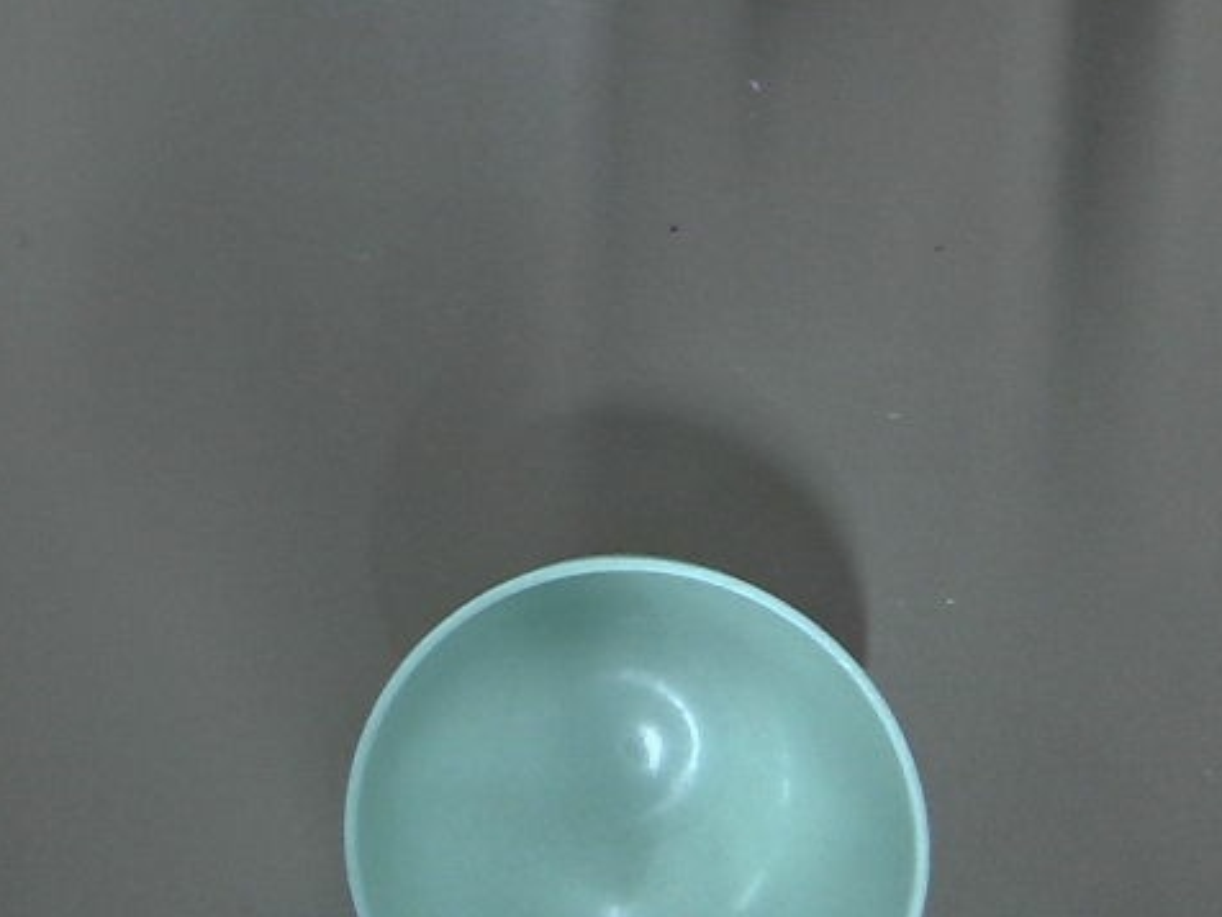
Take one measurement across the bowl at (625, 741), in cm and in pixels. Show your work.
Actual size: about 12.5 cm
Edges: (360, 739), (902, 739)
Size in the image = 902 - 360 = 542 px
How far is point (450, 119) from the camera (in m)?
0.325
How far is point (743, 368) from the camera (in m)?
0.322
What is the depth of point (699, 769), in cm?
32.7
